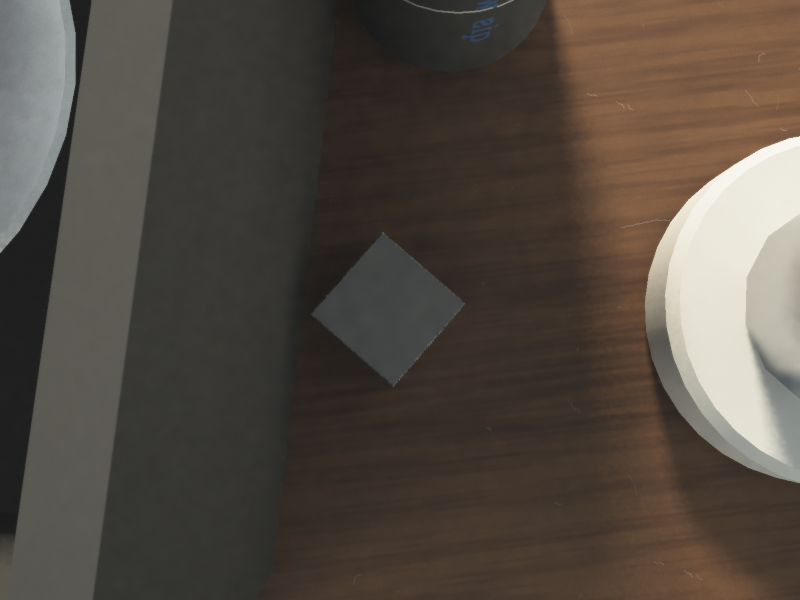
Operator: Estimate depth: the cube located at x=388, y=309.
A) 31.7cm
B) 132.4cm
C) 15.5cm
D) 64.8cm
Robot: A
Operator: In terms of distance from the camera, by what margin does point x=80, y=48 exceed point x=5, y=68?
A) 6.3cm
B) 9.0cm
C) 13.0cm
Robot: A
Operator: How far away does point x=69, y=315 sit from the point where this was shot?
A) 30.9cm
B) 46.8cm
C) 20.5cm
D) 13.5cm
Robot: D
